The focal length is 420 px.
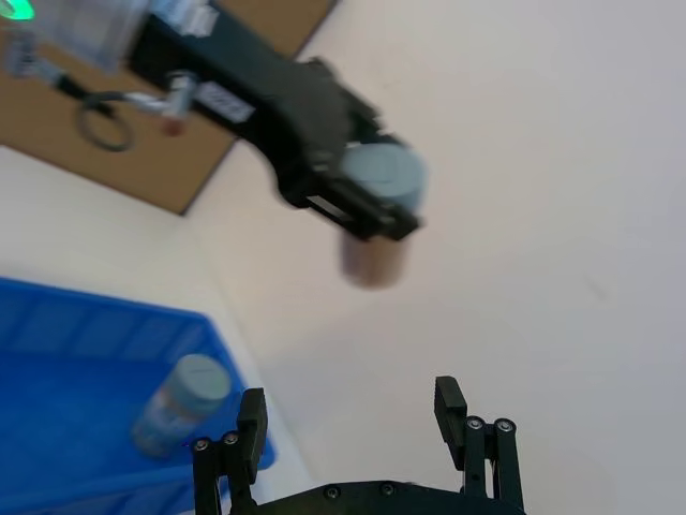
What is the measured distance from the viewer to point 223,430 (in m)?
0.392

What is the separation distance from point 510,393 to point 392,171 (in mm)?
260

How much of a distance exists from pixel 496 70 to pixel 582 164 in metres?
0.160

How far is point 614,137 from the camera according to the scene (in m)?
0.388

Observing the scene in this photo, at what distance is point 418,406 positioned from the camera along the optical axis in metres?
0.427

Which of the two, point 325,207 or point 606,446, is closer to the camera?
point 325,207

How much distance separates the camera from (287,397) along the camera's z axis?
1.749 ft

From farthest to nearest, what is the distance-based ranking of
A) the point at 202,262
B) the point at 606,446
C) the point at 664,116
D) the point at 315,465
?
the point at 202,262
the point at 315,465
the point at 664,116
the point at 606,446

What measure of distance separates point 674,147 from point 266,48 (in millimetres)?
362

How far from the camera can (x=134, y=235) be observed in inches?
24.85

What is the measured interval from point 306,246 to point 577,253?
1.090ft

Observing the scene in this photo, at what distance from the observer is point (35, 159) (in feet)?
2.007

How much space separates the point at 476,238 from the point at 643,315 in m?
0.160

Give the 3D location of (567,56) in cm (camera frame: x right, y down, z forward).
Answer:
(23.6, -21.0, 43.5)

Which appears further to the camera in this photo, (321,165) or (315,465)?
(315,465)

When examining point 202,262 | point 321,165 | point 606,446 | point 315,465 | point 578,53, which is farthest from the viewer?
point 202,262

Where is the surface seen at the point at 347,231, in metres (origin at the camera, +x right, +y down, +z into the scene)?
(0.004, -0.013, 0.207)

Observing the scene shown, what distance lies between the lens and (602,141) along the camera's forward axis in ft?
1.287

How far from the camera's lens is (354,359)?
0.487 metres

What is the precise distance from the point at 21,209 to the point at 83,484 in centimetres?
41.2

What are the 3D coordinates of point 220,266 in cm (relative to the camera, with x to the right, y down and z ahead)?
(-19.7, 1.4, 69.2)

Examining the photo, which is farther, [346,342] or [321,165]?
[346,342]

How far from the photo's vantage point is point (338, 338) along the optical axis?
0.509 metres
